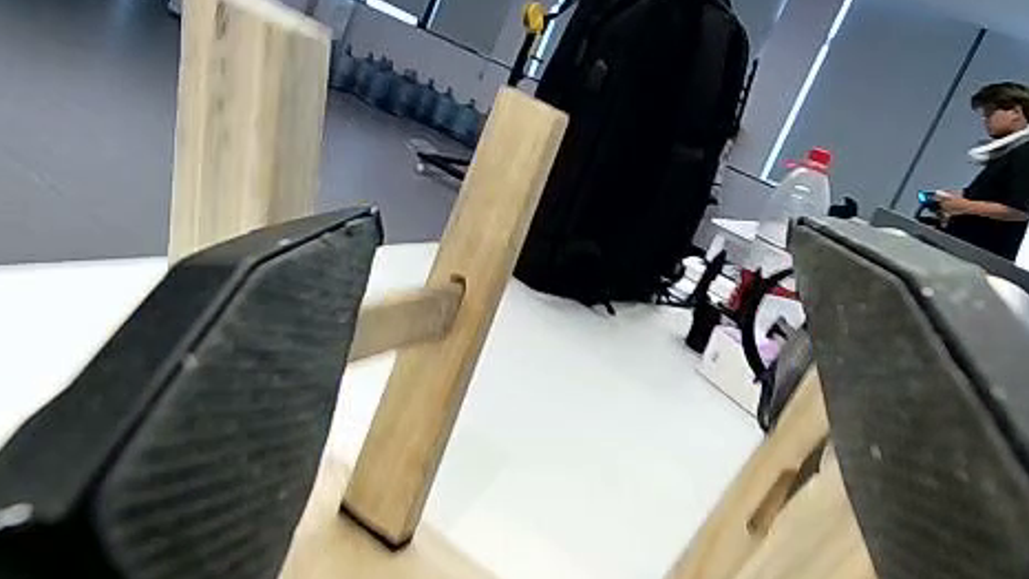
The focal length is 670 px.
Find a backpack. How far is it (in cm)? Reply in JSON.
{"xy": [681, 29], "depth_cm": 79.5}
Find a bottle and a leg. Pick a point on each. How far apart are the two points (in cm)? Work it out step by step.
Bottle: pixel (804, 195), depth ≈ 93.1 cm
Leg: pixel (495, 206), depth ≈ 30.7 cm
Offset in the image plane ≈ 33.5 cm
Depth offset = 93.1 − 30.7 = 62.4 cm
Total distance = √(offset in the image plane² + depth offset²) = √(33.5² + 62.4²) = 70.8 cm
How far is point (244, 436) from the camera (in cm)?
6.6
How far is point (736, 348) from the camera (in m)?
0.762
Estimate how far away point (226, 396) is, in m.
0.063
